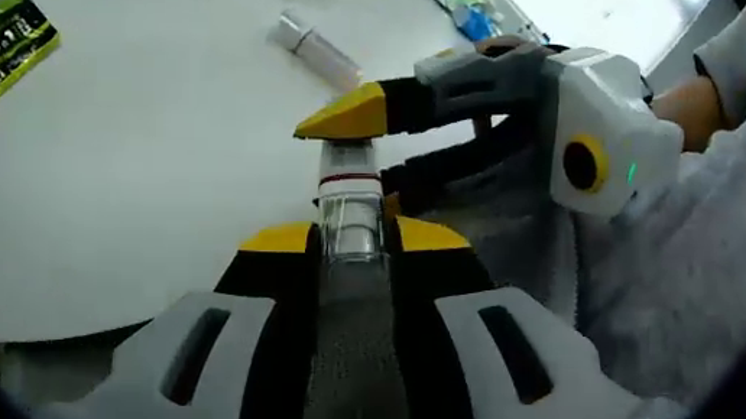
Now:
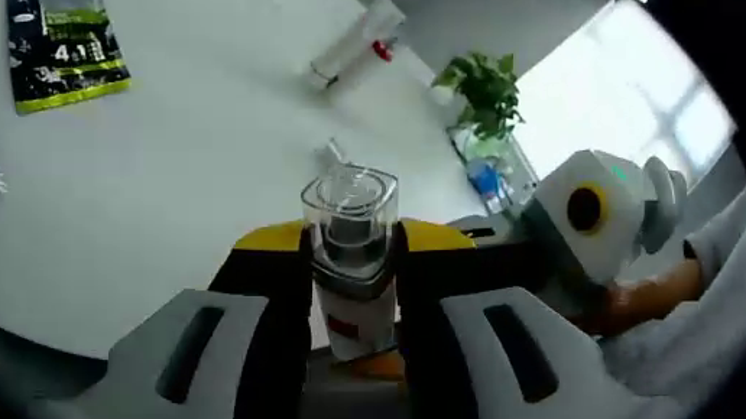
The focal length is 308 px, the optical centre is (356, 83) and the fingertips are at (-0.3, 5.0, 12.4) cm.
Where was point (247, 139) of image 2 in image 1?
[191, 41]
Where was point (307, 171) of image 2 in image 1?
[265, 53]
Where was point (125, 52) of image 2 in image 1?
[50, 15]
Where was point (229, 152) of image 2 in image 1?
[173, 61]
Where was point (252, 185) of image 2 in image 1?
[205, 85]
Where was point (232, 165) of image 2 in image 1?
[178, 72]
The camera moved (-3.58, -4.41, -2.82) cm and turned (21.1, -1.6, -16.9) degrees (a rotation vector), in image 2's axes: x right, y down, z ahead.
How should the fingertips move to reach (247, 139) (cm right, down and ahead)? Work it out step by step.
Same point in image 1: (191, 41)
Lens distortion: too large to triangulate
Estimated depth ≈ 30.4 cm
Right of the camera ≈ -11.4 cm
Down from the camera ≈ 5.9 cm
Offset = (right, down, depth) - fingertips = (-11.4, 5.9, 30.4) - (-0.3, 5.0, 12.4) = (-11.1, 0.9, 18.0) cm
Would the fingertips close on that exact spot? no
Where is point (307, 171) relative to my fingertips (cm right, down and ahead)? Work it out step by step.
Same point in image 1: (265, 53)
Lens distortion: small
Corrected for the turn = (265, 53) rotated by (-21.1, 1.6, 16.9) degrees = (269, 142)
Shift in x = 269 - 307 = -38 px
Pixels from centre = 269 - 356 = -87 px
Depth = (focal length × move right - pixels from centre × move ahead) / shift = (308 × (-3.58) - (-87) × (-2.82)) / (-38) = (-1102.64 - 245.34) / (-38) = -1347.98 / (-38) = 35.5 cm
Right of the camera ≈ -5.9 cm
Down from the camera ≈ 10.6 cm
Offset = (right, down, depth) - fingertips = (-5.9, 10.6, 35.5) - (-0.3, 5.0, 12.4) = (-5.6, 5.6, 23.1) cm
Would the fingertips close on that exact spot? no
